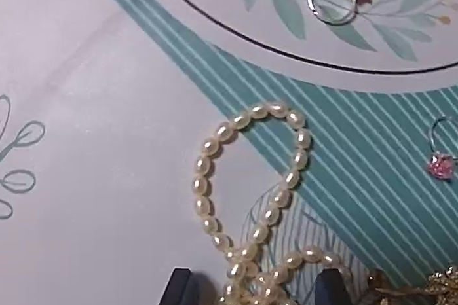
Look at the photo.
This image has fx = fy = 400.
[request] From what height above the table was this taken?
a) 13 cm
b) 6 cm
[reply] a) 13 cm
